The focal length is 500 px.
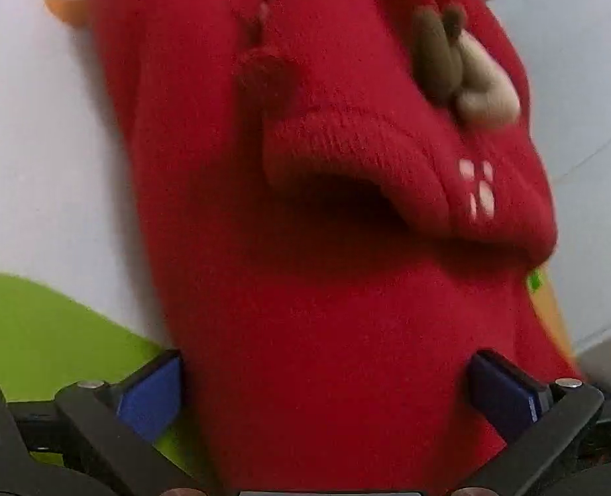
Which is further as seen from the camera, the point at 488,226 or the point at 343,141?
the point at 488,226

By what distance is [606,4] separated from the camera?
1058mm

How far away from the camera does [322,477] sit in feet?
0.373

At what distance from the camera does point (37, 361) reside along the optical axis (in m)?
0.127

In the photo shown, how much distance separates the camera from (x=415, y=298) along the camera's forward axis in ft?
0.457

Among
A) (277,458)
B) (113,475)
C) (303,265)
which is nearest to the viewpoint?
(113,475)

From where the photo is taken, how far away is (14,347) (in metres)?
0.123

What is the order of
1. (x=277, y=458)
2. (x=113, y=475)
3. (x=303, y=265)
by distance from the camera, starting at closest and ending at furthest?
(x=113, y=475)
(x=277, y=458)
(x=303, y=265)

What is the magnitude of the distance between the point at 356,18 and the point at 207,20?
0.060 m

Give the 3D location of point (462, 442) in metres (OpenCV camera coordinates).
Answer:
(0.042, 0.054, 0.124)

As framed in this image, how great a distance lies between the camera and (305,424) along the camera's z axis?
0.387 feet

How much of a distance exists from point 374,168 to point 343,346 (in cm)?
4.6

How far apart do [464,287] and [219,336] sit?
77mm

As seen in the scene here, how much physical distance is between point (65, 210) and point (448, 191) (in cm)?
12.9

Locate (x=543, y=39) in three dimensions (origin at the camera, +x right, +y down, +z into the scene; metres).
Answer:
(0.681, -0.601, 1.218)

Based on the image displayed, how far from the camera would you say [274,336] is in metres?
0.130

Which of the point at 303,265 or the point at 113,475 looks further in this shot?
the point at 303,265

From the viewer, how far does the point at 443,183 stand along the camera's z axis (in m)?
0.137

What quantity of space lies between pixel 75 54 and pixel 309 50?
13.7cm

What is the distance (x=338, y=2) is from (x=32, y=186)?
0.121 meters

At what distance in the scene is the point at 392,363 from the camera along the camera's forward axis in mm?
126

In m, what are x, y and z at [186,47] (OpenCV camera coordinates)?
(-0.043, -0.072, 0.164)

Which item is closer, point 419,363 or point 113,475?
point 113,475
